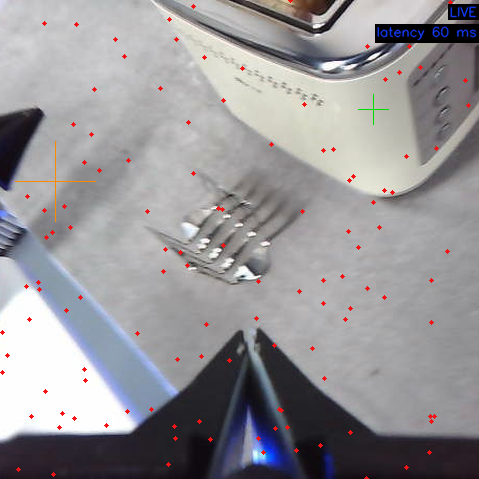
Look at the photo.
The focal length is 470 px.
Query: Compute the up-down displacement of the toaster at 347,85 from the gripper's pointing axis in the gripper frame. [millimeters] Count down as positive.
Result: -61
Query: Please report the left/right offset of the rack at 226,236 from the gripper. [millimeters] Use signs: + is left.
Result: 24
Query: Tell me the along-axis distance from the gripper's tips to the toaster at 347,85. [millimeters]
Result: 195
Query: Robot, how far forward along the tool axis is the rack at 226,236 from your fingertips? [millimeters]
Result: 351
